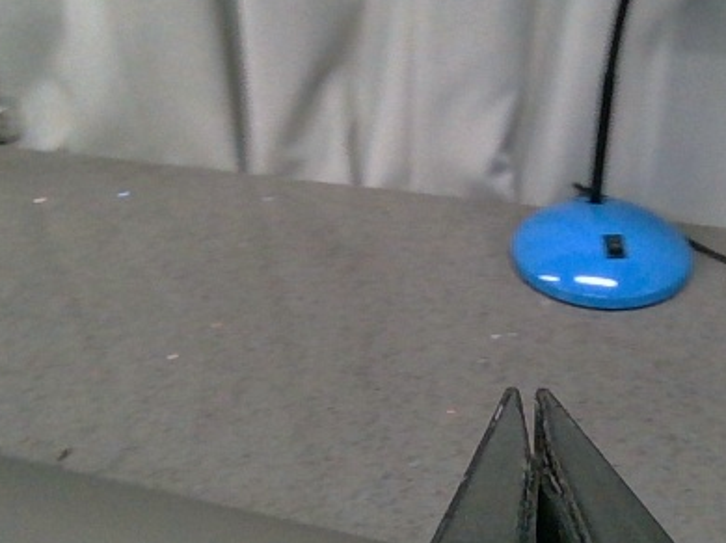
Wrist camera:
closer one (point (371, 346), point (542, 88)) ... point (371, 346)
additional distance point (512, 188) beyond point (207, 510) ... 25.3 cm
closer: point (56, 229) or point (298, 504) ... point (298, 504)
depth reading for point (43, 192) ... 73.7 cm
